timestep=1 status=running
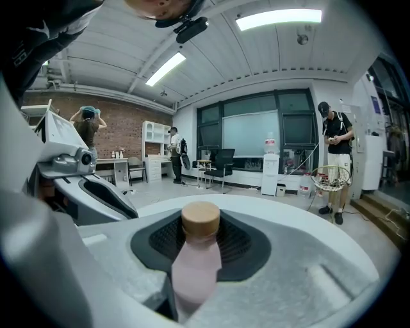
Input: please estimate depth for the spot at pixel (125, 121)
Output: 7.5 ft.
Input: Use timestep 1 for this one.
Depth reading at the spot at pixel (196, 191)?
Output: 6.6 ft.
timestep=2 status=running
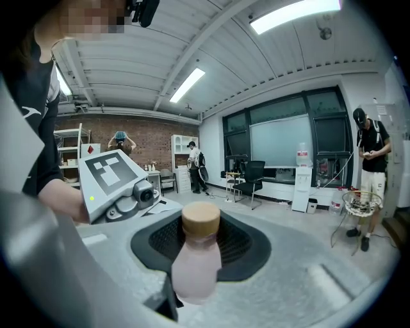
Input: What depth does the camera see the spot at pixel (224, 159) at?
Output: 10.8 ft.
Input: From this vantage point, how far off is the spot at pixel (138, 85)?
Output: 5.5 ft.
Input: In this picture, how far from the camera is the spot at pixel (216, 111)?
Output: 10.0 ft.
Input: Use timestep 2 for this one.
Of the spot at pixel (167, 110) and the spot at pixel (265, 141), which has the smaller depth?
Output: The spot at pixel (265, 141).
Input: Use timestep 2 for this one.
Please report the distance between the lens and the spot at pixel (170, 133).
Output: 10.6 ft.
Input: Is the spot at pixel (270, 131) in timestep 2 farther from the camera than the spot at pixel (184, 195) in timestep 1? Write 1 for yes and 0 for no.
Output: 1
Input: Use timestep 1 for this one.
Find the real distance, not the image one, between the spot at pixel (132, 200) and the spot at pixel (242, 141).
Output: 9.5 ft.
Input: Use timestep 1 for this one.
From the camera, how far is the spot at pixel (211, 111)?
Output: 10.1 ft.
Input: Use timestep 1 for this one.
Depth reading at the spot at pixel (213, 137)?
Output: 10.0 ft.
